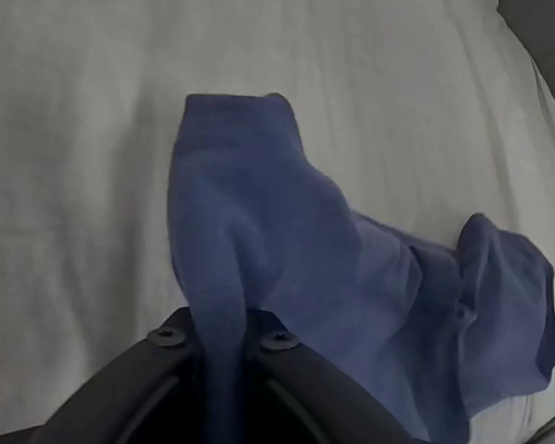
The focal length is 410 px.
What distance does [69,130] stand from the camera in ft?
0.495

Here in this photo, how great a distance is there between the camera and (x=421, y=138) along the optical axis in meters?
0.357

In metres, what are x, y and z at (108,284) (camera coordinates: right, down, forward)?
(-0.064, 0.026, 0.149)

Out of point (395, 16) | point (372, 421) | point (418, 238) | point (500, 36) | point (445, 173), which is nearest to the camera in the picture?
point (372, 421)

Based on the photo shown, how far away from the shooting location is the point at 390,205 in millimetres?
291

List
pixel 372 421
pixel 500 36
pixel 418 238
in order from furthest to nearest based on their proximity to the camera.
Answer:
1. pixel 500 36
2. pixel 418 238
3. pixel 372 421

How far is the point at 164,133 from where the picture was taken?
18.2 centimetres

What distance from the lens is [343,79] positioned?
0.300 metres

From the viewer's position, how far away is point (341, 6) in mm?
341

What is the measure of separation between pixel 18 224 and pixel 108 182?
0.042m

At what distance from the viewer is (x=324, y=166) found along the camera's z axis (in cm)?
25.3

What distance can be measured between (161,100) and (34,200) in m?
0.081

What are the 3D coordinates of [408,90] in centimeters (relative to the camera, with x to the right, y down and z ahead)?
(13.0, -12.4, 37.3)

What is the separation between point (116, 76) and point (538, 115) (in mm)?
882

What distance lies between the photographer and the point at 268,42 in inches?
9.97

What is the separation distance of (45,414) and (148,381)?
0.077m

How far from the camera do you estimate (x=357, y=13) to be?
359mm

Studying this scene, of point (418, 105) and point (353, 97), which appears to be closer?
point (353, 97)

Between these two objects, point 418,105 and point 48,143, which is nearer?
point 48,143

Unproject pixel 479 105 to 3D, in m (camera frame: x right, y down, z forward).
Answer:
(0.286, -0.149, 0.515)

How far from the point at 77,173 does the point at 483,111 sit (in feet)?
1.759

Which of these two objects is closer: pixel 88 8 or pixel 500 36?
pixel 88 8

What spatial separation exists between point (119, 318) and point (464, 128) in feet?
1.409
